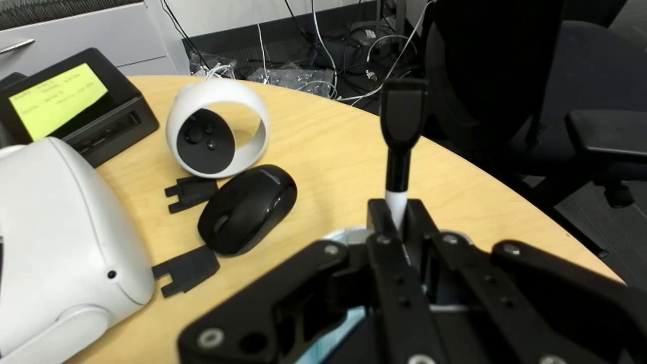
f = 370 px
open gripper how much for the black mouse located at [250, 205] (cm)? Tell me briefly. The breadth of the black mouse located at [250, 205] is about 5.9 cm.
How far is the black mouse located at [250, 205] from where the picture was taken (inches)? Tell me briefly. The camera sees the black mouse located at [250, 205] at a depth of 12.5 in.
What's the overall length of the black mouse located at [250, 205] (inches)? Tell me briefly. The real-world length of the black mouse located at [250, 205] comes to approximately 3.6 in.
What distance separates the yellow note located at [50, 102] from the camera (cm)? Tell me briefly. The yellow note located at [50, 102] lies at roughly 36.1 cm from the camera.
